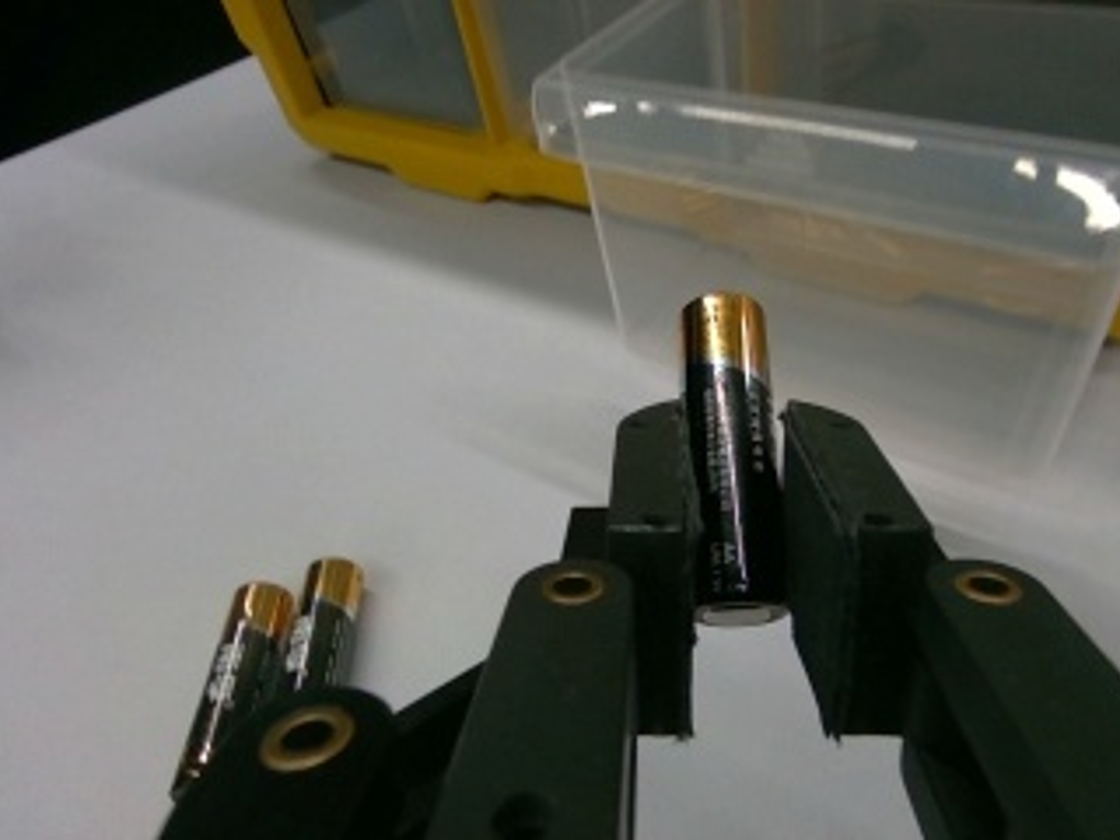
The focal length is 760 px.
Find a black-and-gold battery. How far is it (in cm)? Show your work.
Position in the image: (320, 642)
Edges: (295, 620), (352, 635)
Size in the image = √((352 - 295)² + (635 - 620)²) = 59 px
True size ≈ 1.4 cm
Depth = focal length × true size / size in the image = 760 × 1.4 / 59 = 18.0 cm
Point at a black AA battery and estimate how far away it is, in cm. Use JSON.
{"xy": [726, 379], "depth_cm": 12.4}
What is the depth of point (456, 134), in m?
0.332
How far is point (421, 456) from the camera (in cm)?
22.7
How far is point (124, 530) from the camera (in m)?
0.220
